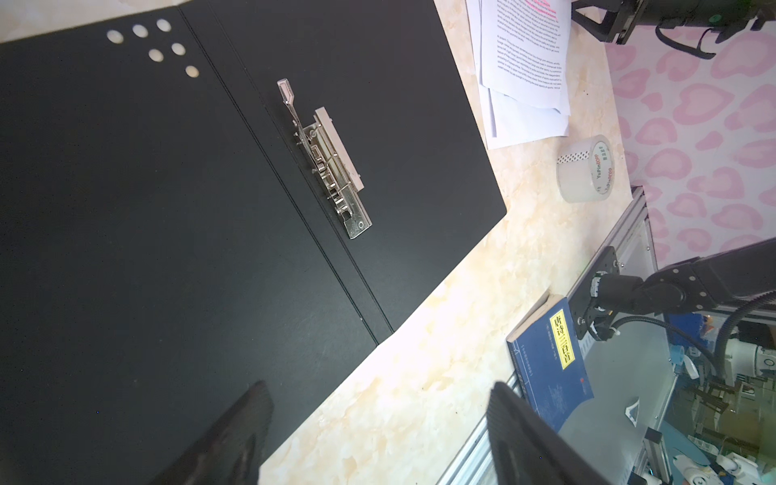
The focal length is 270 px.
If I want the jaws centered on the open folder at (168, 188) vertically in the wrist view, how far up or down do I go? Answer in mm. Answer in JSON. Count down as positive.
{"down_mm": -33}
Give the two-axis move, ignoring depth, that centers the gripper on the metal clip at (332, 168). Answer in mm. Answer in JSON. Count right and down as positive.
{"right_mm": -37, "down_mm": -36}
Say whether the open folder at (168, 188) is left of the gripper. Answer in JSON.
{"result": true}
I want to know how far the open folder at (168, 188) is from the camera. Answer in mm. Answer in JSON.
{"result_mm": 191}
Given the gripper's current pointing direction, how far ahead of the fingertips is the metal clip at (332, 168)? Answer in mm. Answer in JSON.
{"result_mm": 174}
